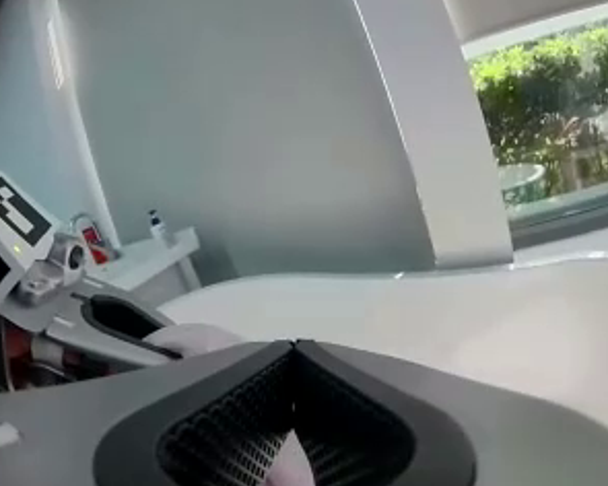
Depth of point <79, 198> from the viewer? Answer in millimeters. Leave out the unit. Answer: 1411
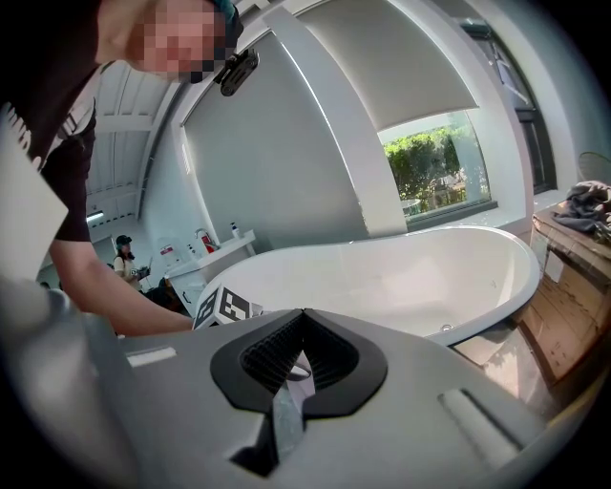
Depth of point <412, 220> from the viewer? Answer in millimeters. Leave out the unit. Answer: 917
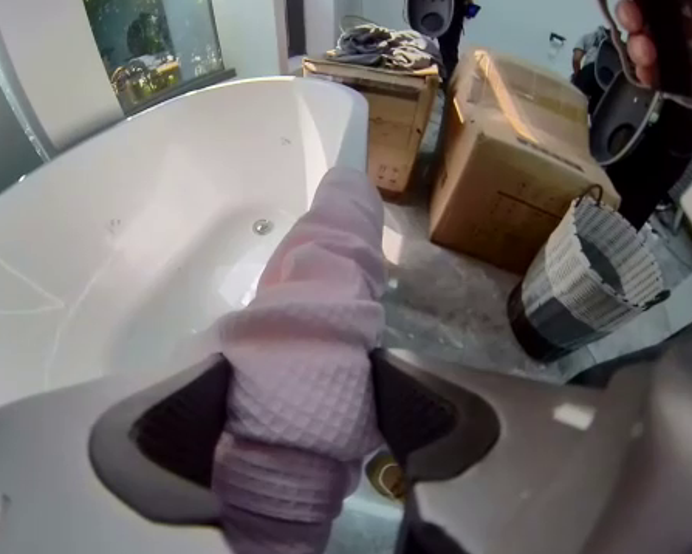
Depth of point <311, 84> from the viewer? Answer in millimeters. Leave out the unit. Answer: 502
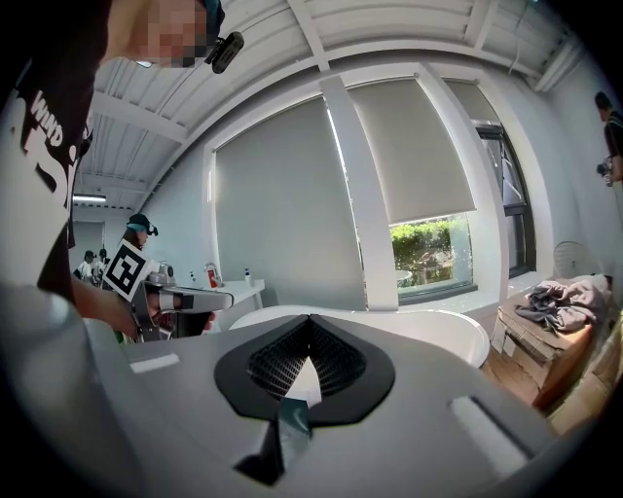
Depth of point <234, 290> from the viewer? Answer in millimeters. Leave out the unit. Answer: 1037
